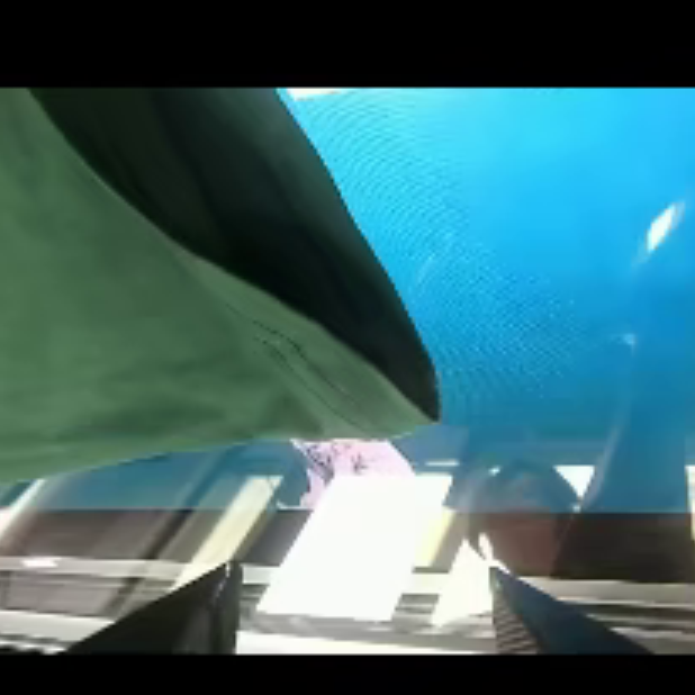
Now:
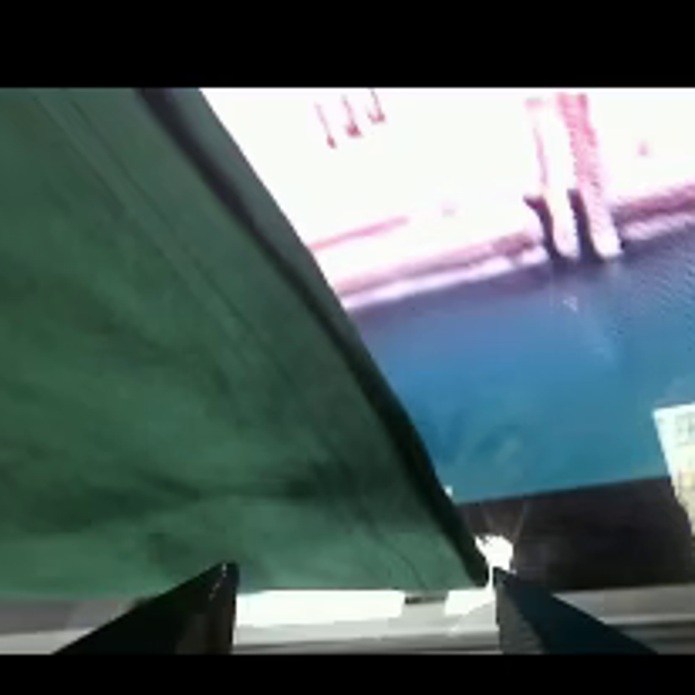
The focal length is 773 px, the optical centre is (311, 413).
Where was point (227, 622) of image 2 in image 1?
on the gripper
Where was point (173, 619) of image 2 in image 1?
on the gripper
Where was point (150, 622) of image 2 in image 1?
on the gripper
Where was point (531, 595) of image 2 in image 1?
on the gripper
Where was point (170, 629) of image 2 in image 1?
on the gripper
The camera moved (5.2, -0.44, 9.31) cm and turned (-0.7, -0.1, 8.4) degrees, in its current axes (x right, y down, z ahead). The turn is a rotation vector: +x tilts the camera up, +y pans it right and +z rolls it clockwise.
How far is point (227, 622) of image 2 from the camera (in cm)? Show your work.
In image 1: it moves with the camera, so can't triangulate
Depth by eye ≈ 15.8 cm
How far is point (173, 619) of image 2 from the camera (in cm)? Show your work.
In image 1: it moves with the camera, so can't triangulate
Depth by eye ≈ 13.0 cm
